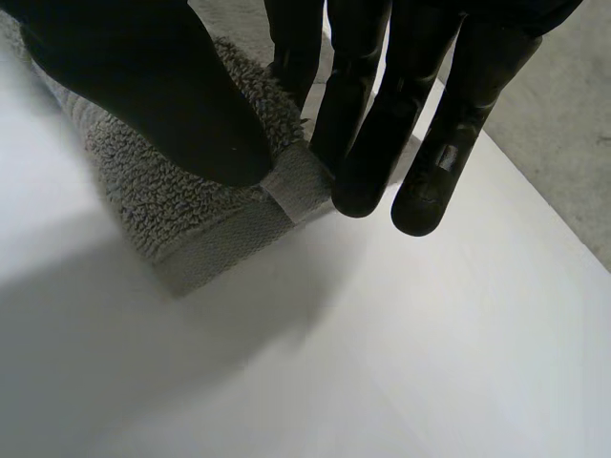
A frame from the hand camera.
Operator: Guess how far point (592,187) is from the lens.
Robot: 55.4 centimetres.
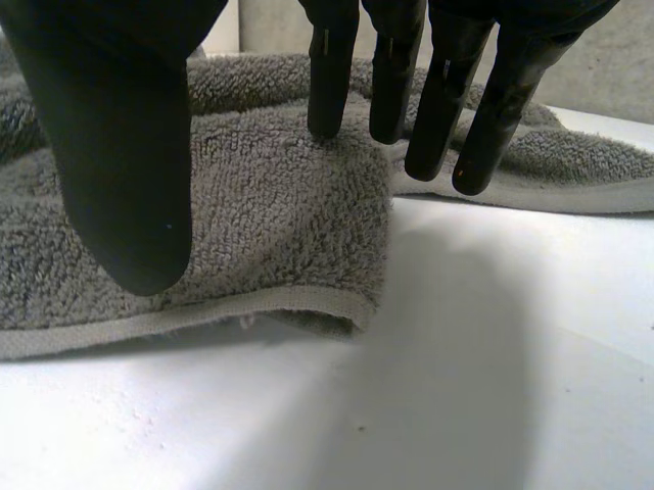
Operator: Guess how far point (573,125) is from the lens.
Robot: 49.7 centimetres.
